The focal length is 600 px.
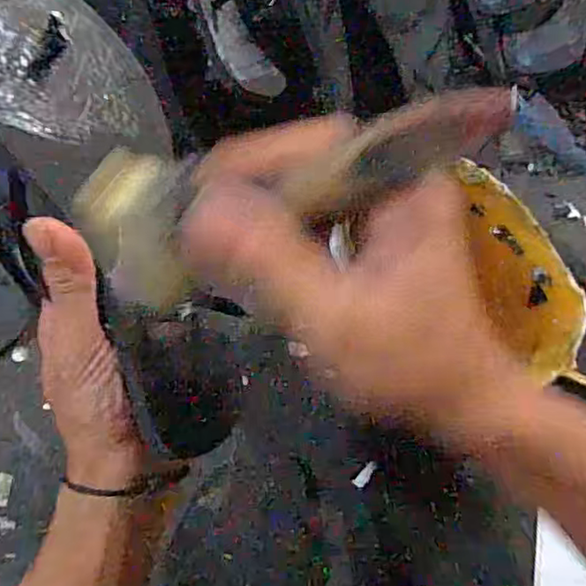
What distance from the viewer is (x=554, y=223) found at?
55.1 centimetres

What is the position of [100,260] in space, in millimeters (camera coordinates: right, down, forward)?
(-85, -16, 265)

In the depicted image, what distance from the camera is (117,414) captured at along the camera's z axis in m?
0.273

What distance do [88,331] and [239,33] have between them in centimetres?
26.8

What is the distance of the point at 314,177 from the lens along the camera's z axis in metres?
0.210

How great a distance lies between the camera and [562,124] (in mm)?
549

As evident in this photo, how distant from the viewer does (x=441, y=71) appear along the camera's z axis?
20.09 inches

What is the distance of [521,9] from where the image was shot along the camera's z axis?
0.499m

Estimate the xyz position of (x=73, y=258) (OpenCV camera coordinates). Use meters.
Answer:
(-0.093, -0.017, 0.254)

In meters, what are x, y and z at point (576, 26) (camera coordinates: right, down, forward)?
(0.258, -0.246, 0.520)

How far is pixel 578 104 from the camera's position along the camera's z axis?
0.544 metres

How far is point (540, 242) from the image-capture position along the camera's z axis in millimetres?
458

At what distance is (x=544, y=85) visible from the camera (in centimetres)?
54.4

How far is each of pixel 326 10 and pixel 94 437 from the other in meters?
0.371
